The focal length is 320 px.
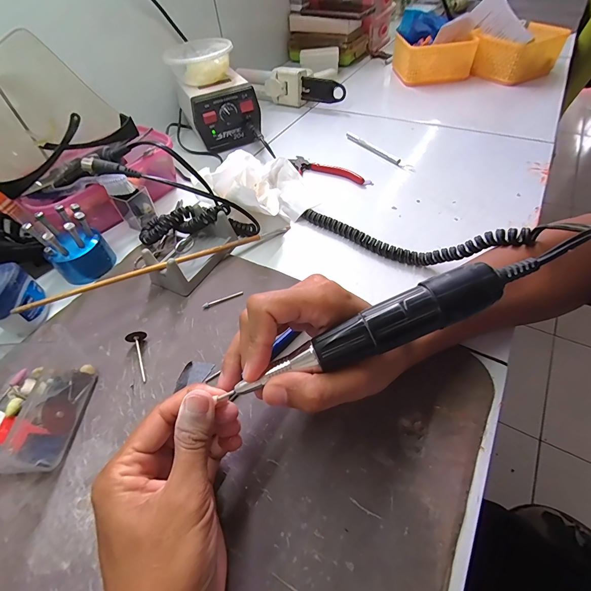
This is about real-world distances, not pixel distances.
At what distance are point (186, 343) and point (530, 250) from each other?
0.306 m

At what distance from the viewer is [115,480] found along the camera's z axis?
0.170 metres

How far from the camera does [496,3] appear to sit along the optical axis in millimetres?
551

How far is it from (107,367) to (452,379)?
297 millimetres

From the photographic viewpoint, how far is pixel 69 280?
1.182 feet

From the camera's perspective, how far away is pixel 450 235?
14.98 inches

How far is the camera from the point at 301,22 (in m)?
0.748

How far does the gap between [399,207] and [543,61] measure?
0.511 m

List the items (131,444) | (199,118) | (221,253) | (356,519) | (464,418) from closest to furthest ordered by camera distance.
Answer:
(131,444), (356,519), (464,418), (221,253), (199,118)

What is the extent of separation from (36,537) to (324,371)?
0.223 m

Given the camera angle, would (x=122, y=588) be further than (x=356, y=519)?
No

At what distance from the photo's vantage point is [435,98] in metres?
0.643

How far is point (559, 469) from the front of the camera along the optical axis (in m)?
0.876

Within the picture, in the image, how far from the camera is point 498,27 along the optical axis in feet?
1.938

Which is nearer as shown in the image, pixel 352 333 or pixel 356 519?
pixel 352 333

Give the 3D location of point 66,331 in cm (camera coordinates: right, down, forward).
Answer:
(-22.6, 3.6, 31.8)

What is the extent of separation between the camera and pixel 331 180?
45.8 centimetres

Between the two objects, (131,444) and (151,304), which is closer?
(131,444)

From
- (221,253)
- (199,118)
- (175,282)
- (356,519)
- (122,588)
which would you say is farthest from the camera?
(199,118)

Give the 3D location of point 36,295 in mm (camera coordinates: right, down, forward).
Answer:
(-260, 0, 323)

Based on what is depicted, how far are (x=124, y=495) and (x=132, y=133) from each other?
0.436 metres

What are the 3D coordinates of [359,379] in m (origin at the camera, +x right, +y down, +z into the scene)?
(0.036, 0.048, 0.183)

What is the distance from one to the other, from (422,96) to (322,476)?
719 millimetres
